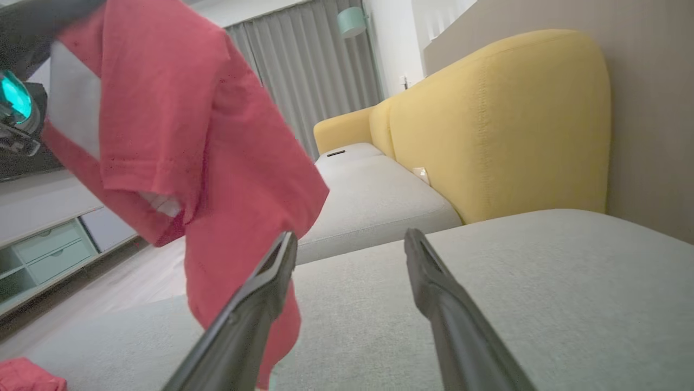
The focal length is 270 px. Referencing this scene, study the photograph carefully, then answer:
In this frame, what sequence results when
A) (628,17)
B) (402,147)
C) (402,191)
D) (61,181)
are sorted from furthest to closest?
(61,181) > (402,147) > (402,191) > (628,17)

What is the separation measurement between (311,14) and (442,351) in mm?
4068

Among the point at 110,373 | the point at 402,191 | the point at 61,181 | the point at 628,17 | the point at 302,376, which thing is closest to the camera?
the point at 302,376

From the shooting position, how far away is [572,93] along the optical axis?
51.5 centimetres

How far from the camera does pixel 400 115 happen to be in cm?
122.8

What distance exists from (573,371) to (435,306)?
213 mm

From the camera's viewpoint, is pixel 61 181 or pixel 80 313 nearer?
pixel 80 313

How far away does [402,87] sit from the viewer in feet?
7.638

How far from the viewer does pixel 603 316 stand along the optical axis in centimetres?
23.3

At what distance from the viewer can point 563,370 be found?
0.659 feet

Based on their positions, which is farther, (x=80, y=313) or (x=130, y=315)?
(x=80, y=313)

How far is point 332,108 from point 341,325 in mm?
3636

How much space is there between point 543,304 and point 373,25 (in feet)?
11.220

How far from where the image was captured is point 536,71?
0.508 meters

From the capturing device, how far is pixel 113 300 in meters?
1.522

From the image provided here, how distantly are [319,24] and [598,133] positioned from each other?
3.606 meters

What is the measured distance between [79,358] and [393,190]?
77.5 centimetres

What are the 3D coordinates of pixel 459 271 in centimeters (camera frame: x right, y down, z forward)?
(14.5, 7.0, 34.4)

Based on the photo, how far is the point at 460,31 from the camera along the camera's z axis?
112.8 cm

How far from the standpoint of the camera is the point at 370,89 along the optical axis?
3.505 meters

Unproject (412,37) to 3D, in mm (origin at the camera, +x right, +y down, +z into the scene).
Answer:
(423, -1164, 1708)

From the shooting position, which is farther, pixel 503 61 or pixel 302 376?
pixel 503 61

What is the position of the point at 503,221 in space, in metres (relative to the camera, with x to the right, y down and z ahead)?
(0.275, 0.008, 0.469)
